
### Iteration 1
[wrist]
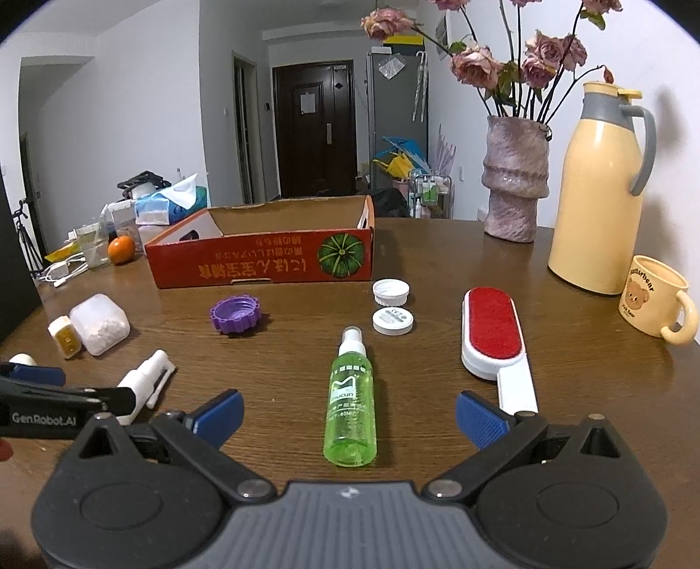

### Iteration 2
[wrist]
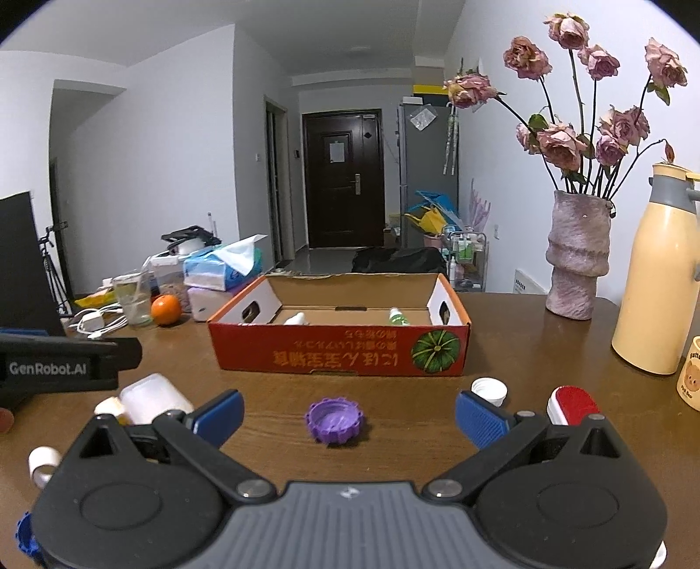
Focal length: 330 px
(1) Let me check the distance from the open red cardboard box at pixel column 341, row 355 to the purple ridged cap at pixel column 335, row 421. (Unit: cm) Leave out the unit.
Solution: 10.0
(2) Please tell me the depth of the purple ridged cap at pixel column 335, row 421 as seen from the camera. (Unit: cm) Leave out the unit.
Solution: 30.7
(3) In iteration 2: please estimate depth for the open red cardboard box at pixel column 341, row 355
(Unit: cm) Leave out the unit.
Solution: 39.0
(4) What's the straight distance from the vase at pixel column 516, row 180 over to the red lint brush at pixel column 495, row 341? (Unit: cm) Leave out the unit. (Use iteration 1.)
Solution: 39.8
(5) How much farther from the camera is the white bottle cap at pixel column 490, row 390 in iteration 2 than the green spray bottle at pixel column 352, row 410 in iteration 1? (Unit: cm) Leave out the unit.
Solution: 13.8
